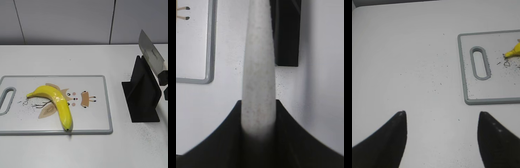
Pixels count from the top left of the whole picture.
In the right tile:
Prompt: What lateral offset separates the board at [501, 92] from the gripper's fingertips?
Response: right by 13.1 centimeters

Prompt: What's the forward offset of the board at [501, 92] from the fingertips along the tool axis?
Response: 24.0 centimeters

